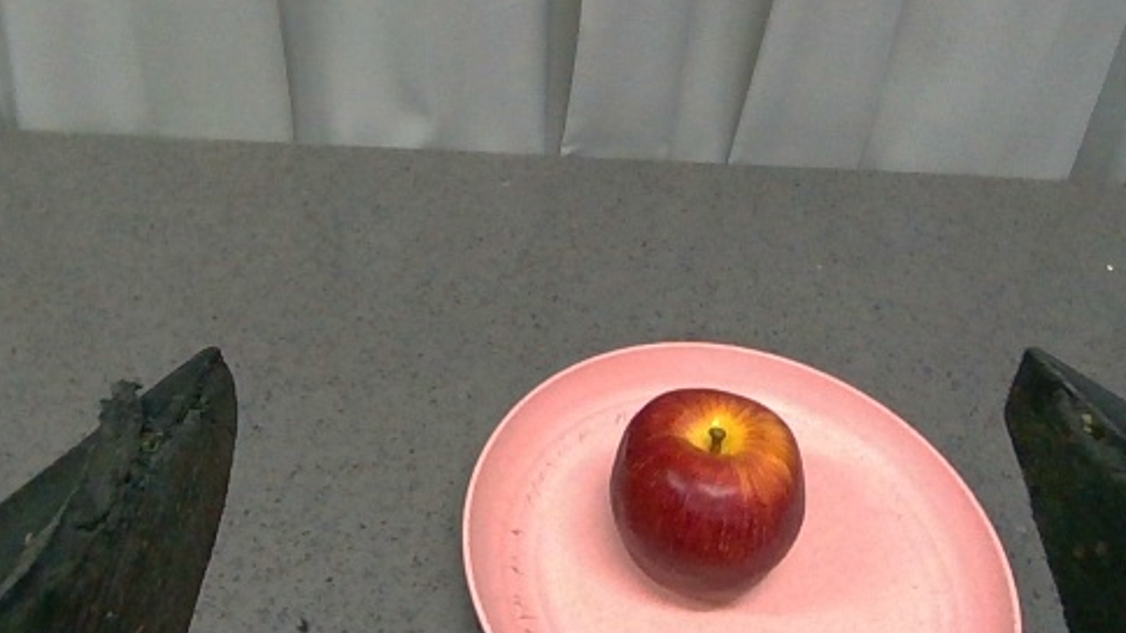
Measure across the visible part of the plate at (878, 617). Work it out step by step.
True size ≈ 22.6 cm
Opposite edges: (464, 548), (1001, 548)
Apparent size = 1001 - 464 = 537 px
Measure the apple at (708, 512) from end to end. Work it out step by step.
True size ≈ 7.8 cm
Opposite edges: (708, 389), (708, 589)
Apparent size = 589 - 389 = 200 px
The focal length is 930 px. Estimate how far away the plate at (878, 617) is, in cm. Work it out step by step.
Depth = focal length × true size / apparent size = 930 × 22.6 / 537 = 39.1 cm
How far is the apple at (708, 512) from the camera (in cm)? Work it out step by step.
Depth = focal length × true size / apparent size = 930 × 7.8 / 200 = 36.3 cm
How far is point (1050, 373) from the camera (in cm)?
9.3
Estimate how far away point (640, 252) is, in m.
0.608
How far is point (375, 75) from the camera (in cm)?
68.3
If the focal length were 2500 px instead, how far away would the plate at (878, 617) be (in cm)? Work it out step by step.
Depth = focal length × true size / apparent size = 2500 × 22.6 / 537 = 105.2 cm
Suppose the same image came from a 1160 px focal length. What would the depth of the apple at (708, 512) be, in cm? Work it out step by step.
Depth = focal length × true size / apparent size = 1160 × 7.8 / 200 = 45.2 cm
